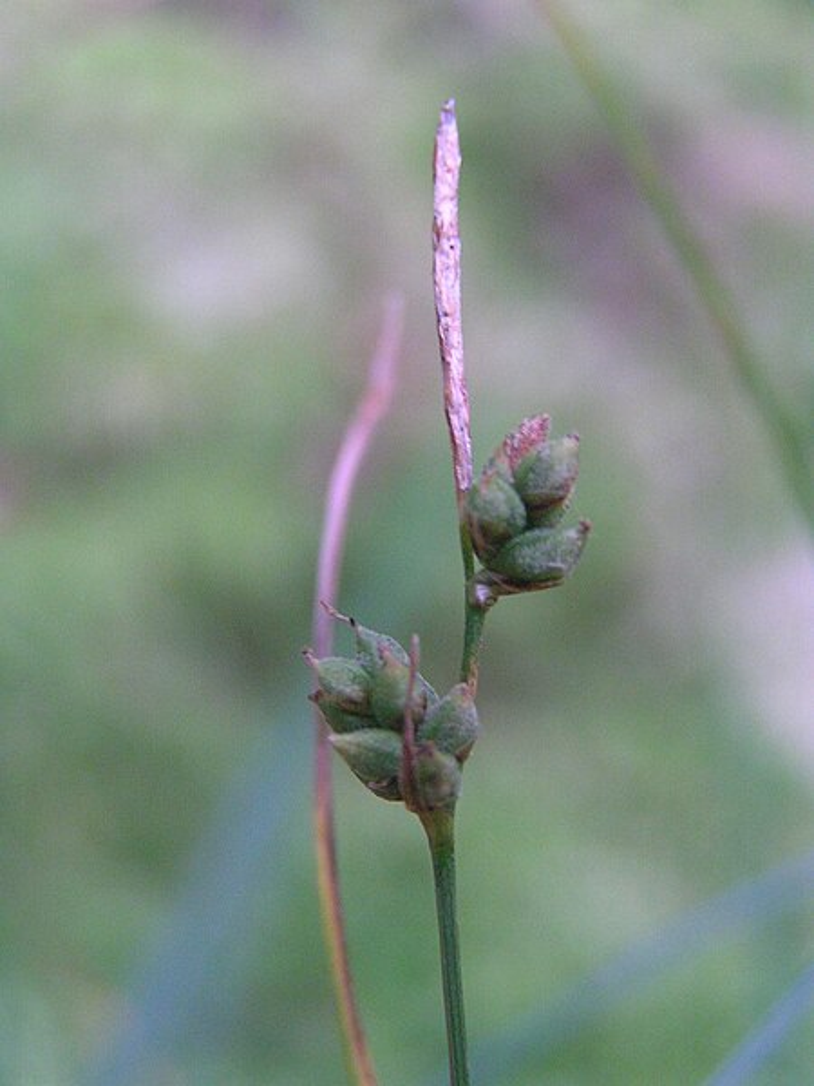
the slender stem seen at (454, 352) distance to camera (millimeters) ... 74
depth at the seed capsule seen at (536, 560) (millimeters) ... 72
dist the seed capsule seen at (536, 560) to the green stem seen at (447, 938) (millimeters) ... 12
the cluster of green seed capsule seen at (382, 717) z distance from camera (millimeters) ... 72
point (492, 572) to the cluster of green seed capsule seen at (382, 717) straight line (millimeters) ... 6
